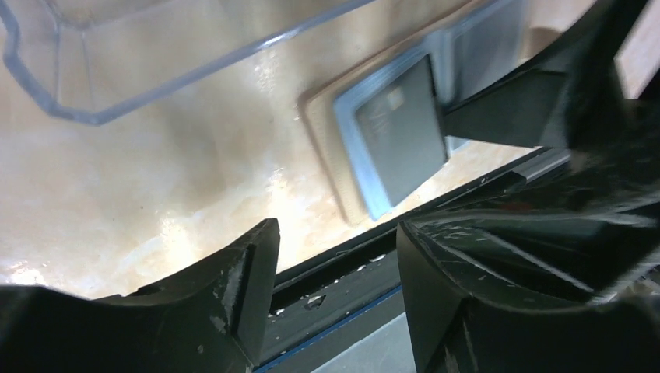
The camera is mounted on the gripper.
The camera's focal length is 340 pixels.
depth reading for point x=407, y=20 - 16.6 cm
point x=564, y=221 depth value - 12.3 cm
point x=489, y=308 distance from lens - 5.9 cm
